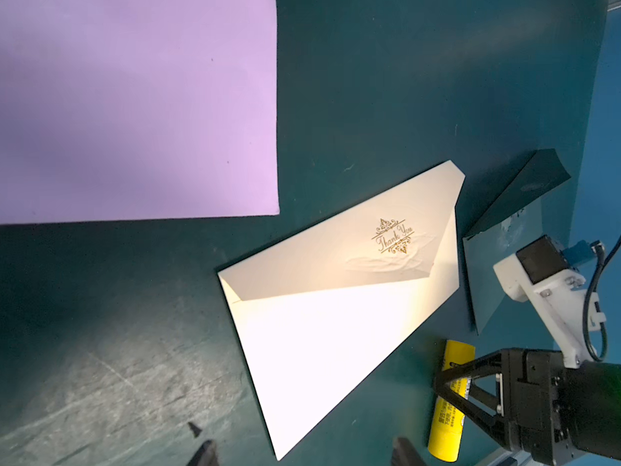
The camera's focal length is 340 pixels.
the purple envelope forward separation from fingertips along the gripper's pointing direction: 5.7 centimetres.
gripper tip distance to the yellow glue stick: 24.7 centimetres.
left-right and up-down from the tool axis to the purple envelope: 8.0 centimetres left, then 8.8 centimetres up.
